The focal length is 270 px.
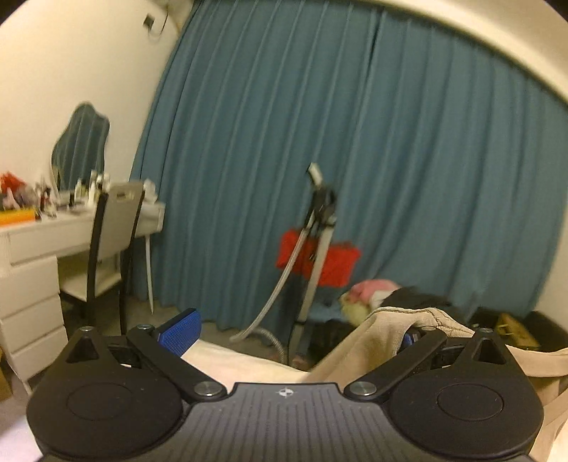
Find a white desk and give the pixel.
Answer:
(53,242)

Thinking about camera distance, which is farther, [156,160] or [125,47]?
[156,160]

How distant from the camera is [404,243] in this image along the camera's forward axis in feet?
4.719

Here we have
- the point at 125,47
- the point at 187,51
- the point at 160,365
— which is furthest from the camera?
the point at 187,51

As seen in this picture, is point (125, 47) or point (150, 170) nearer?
point (125, 47)

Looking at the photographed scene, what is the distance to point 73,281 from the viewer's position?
3.132 feet

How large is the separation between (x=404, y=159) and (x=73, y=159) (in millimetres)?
1878

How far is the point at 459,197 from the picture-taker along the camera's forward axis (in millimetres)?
1322

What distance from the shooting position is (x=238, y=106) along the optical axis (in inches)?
57.51

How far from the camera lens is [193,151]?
5.101 feet

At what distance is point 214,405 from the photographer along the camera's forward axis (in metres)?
0.054

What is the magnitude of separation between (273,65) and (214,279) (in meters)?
1.415

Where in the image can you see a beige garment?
(387, 338)

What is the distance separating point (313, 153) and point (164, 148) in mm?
985

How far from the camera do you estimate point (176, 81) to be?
1.457 meters

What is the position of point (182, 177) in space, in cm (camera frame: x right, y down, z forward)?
(-66.9, -43.3, 158.4)

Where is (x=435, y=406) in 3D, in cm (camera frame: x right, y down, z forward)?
(3.6, 3.9, 4.8)

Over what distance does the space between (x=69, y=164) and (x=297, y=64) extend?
145.1 centimetres

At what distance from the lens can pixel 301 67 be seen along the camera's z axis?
1.350 m
